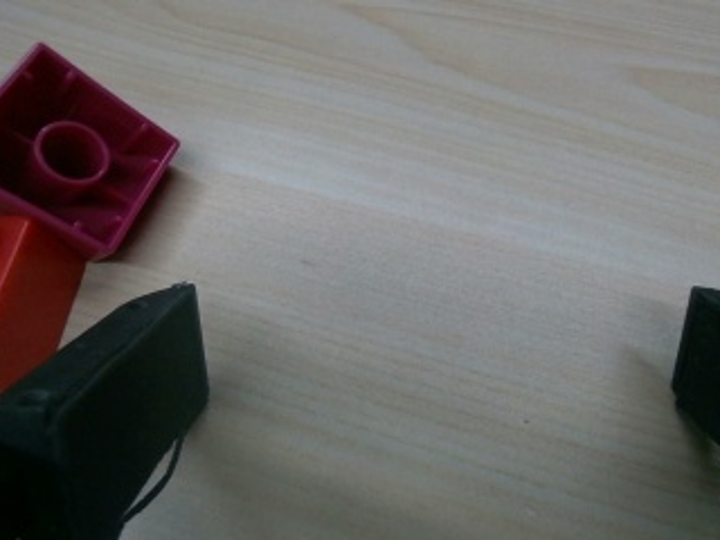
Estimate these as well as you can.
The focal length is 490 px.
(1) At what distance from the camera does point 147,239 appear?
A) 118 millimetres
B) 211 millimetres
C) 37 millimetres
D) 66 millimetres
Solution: A) 118 millimetres
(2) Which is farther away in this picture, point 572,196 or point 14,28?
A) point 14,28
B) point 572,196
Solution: A) point 14,28
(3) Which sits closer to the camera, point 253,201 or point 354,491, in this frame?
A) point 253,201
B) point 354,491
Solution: B) point 354,491
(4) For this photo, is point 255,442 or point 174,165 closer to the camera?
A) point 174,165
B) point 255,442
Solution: B) point 255,442
